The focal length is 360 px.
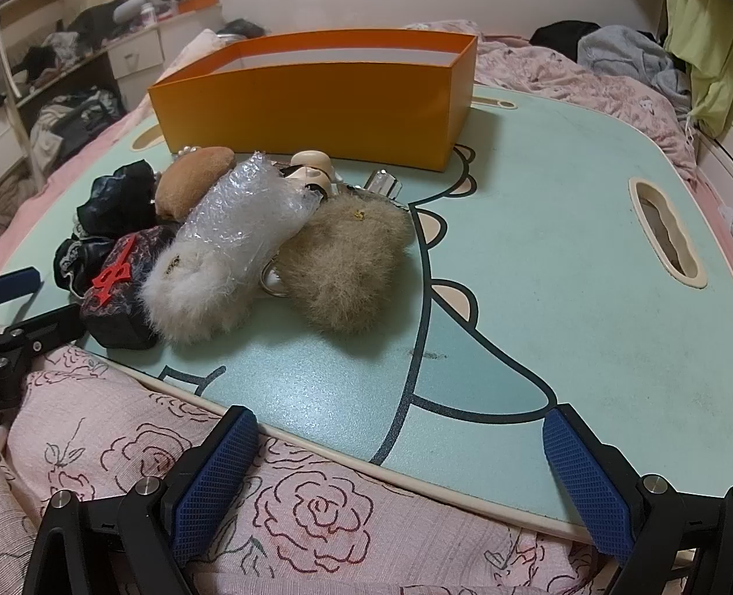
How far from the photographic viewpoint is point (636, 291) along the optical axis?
5.46 inches

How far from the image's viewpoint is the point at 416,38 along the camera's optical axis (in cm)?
23.7

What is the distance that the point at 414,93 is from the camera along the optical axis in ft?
0.547

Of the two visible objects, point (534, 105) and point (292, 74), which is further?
point (534, 105)

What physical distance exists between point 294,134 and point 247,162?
0.351 ft

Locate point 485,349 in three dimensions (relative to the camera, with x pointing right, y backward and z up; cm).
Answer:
(4.5, -12.8, -1.9)

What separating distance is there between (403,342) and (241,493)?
79 mm

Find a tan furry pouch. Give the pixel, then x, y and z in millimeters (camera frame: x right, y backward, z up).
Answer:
(342, 262), at (-8, -122, 12)

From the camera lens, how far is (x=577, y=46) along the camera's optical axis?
80.2 centimetres

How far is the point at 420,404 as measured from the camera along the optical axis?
0.386 ft

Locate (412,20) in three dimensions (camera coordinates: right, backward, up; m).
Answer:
(0.147, -1.081, 1.087)

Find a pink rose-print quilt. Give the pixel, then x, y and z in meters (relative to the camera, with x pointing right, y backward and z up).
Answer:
[284, 522], at (-0.025, -0.085, -0.063)

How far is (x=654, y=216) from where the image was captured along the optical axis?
184mm

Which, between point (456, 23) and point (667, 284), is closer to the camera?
point (667, 284)

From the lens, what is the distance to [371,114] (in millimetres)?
185

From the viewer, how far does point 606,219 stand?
0.566 feet

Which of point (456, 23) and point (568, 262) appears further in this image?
point (456, 23)

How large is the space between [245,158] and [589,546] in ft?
0.939

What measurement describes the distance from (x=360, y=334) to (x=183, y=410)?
75 millimetres
